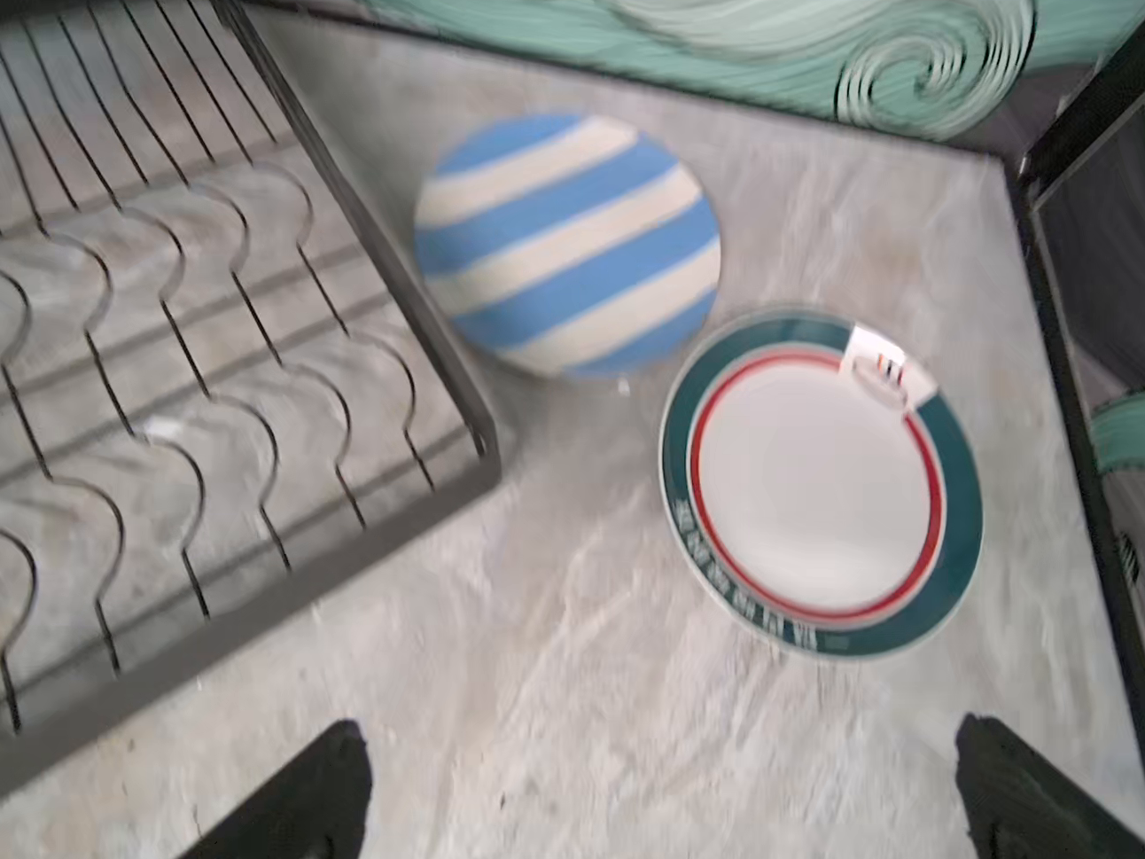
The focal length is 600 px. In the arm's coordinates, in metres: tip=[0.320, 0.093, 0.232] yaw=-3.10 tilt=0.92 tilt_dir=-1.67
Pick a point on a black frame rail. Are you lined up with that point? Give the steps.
Black frame rail: pixel (1076, 457)
Where the gripper would land, going straight down: (572, 727)
Gap right in the picture ≈ 0.339 m
Gap up in the picture ≈ 0.153 m
Picture right, in the arm's axes = (cos(yaw), sin(yaw)) = (cos(-3.10), sin(-3.10)) = (-0.999, -0.042)
Picture up, in the arm's axes = (-sin(yaw), cos(yaw)) = (0.042, -0.999)
Move = gap right × picture right + gap up × picture up = 0.339 × (-0.999, -0.042) + 0.153 × (0.042, -0.999) = (-0.332, -0.167) m
Target = tip + move = (0.320, 0.093) + (-0.332, -0.167) = (-0.012, -0.074) m
Distance to move = √((-0.332)² + (-0.167)²) = 0.372 m
Lined up (within 0.02 m)? 0.372 ≥ 0.02, so no
